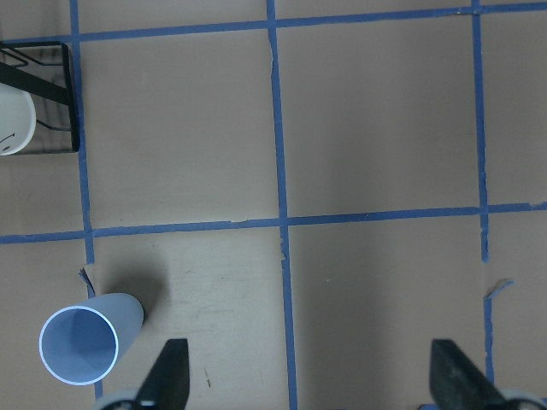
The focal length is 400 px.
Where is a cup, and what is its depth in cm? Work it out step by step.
Pixel: (86, 336)
Edge pixels: (81, 303), (106, 374)
Apparent span = √((106 − 81)² + (374 − 303)²) = 75 px
Physical span ≈ 7.8 cm
Distance from the camera = focal length × physical span / apparent span = 400 × 7.8 / 75 = 41.6 cm
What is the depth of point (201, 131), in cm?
48.1
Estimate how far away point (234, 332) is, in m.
0.487
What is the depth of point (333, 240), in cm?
48.1
